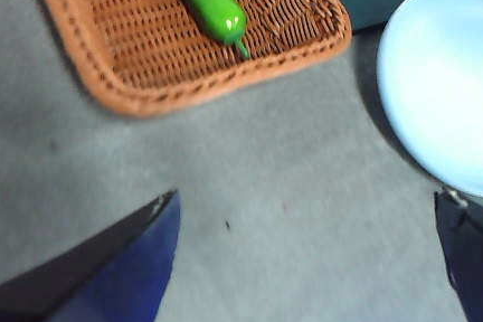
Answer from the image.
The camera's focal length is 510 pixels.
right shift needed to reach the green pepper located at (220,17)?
No.

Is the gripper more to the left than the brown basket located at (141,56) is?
No.

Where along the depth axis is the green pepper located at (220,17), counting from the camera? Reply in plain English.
From the look of it, the green pepper located at (220,17) is 37 cm from the camera.

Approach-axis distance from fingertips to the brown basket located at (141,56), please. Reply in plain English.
The forward offset of the brown basket located at (141,56) from the gripper's fingertips along the gripper's axis is 24 cm.

